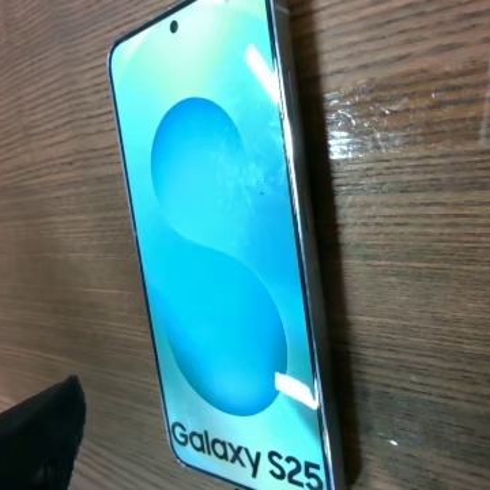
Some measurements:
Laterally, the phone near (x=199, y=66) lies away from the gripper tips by 0.027 m left.
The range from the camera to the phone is 0.120 m.
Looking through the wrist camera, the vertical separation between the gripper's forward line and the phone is 0.065 m up.
